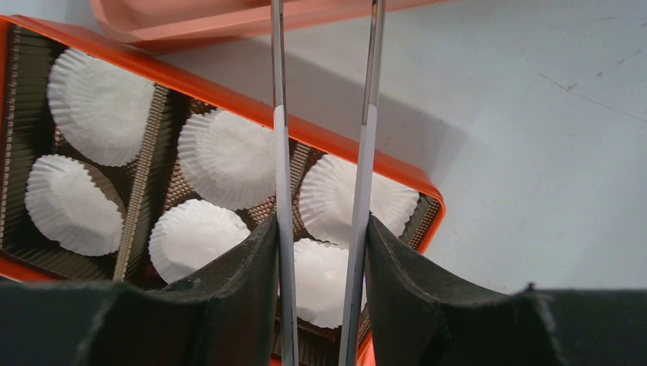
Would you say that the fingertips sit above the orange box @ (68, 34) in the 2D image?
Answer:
No.
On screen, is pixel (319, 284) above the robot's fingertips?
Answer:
No.
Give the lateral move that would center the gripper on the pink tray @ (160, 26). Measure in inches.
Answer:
Looks like 4 inches left.
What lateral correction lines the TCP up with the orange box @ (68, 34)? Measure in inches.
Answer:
Roughly 6 inches left for the orange box @ (68, 34).
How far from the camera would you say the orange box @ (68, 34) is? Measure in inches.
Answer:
Somewhere near 8 inches.
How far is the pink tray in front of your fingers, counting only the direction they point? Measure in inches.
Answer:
5 inches from the fingertips.
